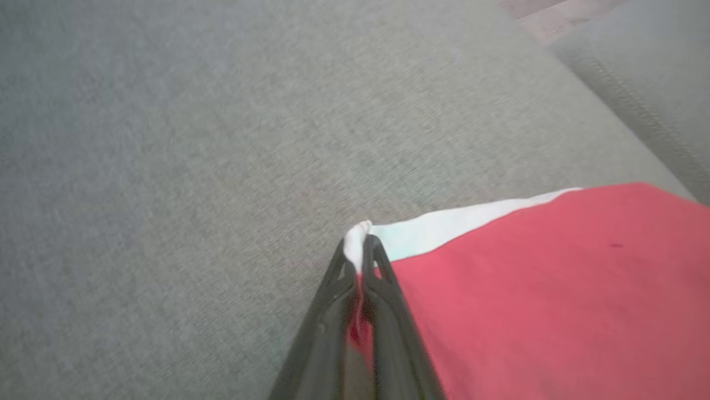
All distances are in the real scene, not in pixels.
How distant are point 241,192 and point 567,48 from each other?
0.451 m

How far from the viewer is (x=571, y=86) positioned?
205 mm

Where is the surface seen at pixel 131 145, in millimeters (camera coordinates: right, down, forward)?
(-100, -34, 119)

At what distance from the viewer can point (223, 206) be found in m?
0.115

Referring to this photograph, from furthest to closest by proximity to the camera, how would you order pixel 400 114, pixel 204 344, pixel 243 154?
pixel 400 114
pixel 243 154
pixel 204 344

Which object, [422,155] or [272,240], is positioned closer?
[272,240]

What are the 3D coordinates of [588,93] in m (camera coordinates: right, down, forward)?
(0.187, -0.103, 0.210)

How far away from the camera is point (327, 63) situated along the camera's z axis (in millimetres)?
151

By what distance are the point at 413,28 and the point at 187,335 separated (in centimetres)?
21.4

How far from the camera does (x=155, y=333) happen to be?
98 millimetres

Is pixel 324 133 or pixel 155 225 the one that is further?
pixel 324 133

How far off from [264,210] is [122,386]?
0.080 metres

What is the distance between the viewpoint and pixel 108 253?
0.104 meters

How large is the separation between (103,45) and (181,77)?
1.91 inches

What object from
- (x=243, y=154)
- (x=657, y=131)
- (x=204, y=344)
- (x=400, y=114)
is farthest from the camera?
(x=657, y=131)

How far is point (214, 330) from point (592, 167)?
0.734 ft

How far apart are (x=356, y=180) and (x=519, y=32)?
0.213 metres

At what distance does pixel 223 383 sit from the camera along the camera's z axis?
0.095m

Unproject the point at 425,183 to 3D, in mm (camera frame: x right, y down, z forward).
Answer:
(34, -19, 133)

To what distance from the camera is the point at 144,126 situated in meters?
0.122

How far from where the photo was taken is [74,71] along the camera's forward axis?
5.02 inches

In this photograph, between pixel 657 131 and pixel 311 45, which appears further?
pixel 657 131

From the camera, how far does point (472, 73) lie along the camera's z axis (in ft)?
0.568
